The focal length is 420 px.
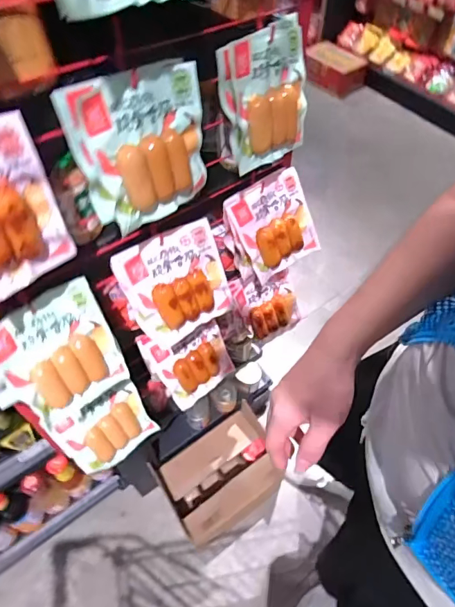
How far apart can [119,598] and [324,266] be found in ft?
4.161

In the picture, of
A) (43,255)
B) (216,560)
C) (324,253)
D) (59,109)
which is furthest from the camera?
(324,253)

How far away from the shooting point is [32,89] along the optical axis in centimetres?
35.6

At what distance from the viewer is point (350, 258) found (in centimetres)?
180.9

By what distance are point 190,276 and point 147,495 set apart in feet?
3.107

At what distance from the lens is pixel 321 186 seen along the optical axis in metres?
2.014

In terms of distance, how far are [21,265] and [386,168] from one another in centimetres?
213.5

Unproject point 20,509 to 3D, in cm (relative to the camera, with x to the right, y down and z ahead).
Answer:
(-45.9, 45.5, 105.3)

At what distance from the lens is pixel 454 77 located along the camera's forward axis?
222.8 centimetres

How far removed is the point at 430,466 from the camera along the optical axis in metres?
0.340

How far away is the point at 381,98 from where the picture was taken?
8.225ft

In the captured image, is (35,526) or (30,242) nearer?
(30,242)

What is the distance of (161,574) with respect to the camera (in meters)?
1.212

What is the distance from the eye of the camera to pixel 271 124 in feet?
1.620

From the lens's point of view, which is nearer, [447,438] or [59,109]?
[447,438]

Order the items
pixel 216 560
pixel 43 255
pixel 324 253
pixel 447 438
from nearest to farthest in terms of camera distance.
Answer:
pixel 447 438
pixel 43 255
pixel 216 560
pixel 324 253

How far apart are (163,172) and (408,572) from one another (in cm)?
48.8

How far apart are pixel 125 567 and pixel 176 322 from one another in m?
0.939

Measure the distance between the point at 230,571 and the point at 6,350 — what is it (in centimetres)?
100.8

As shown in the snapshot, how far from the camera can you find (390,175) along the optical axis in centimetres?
210.0

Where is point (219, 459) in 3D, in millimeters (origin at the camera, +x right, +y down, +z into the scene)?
(-13, 416, 1207)

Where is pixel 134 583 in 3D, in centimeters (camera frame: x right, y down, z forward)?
(-23.2, 71.8, 120.3)

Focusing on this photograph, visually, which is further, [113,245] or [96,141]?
[113,245]
